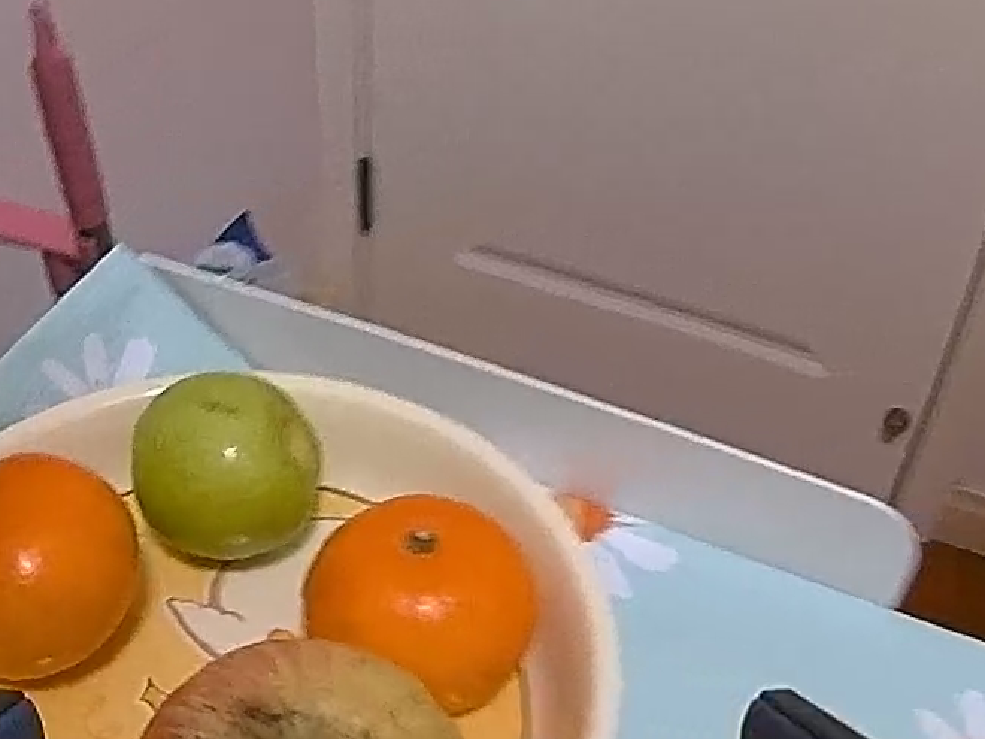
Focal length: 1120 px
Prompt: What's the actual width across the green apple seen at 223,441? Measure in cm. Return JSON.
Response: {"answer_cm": 5.0}

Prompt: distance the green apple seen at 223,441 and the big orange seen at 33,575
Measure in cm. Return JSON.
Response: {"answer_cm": 6.1}

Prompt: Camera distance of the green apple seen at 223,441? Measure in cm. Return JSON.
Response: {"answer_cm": 28.9}

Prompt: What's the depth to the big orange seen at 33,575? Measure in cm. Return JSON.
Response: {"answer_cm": 26.0}

